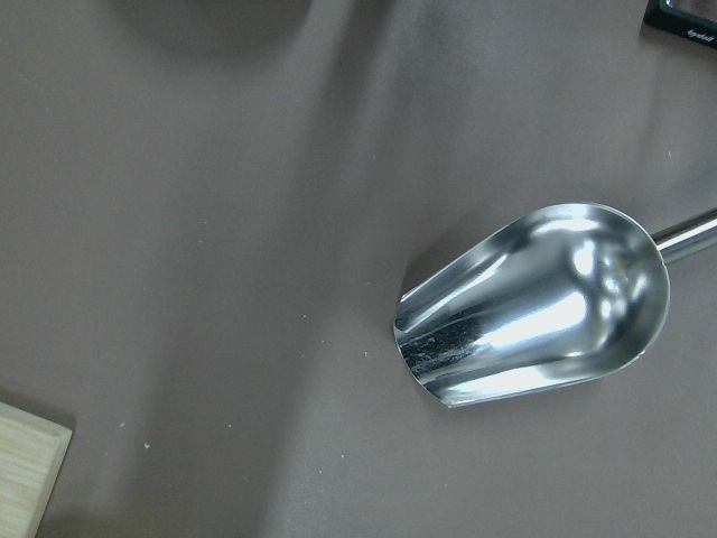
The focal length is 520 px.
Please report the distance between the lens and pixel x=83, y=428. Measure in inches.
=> 12.3 in.
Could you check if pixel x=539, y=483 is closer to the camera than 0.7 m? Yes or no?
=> Yes.
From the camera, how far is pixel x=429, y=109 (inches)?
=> 12.6 in.
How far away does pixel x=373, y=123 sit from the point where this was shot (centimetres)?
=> 31.9 cm.
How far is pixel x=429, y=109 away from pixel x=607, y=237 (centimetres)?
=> 12.9 cm.
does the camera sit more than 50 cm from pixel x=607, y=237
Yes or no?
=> No.
